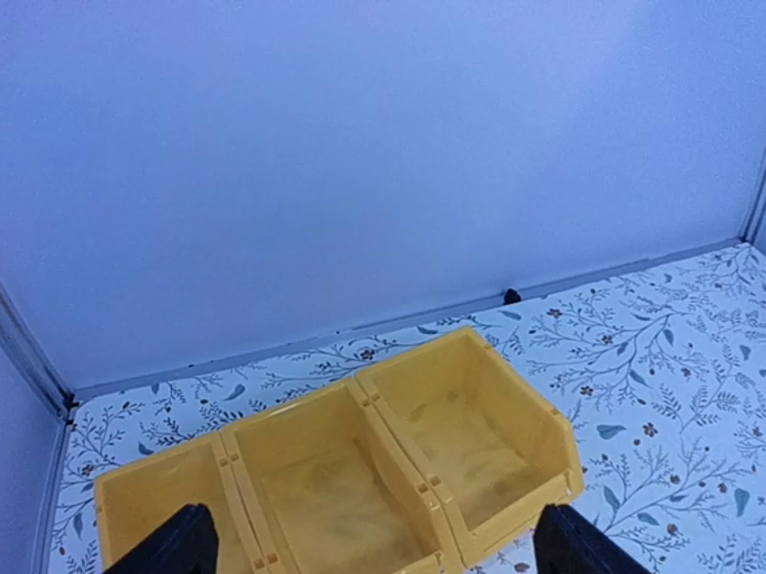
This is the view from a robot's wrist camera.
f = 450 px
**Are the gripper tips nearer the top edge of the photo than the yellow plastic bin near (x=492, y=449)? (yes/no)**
no

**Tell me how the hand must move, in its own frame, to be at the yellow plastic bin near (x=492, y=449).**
10.7 centimetres to the right, 19.7 centimetres down, 23.0 centimetres forward

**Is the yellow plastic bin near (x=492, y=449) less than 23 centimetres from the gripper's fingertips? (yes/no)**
no

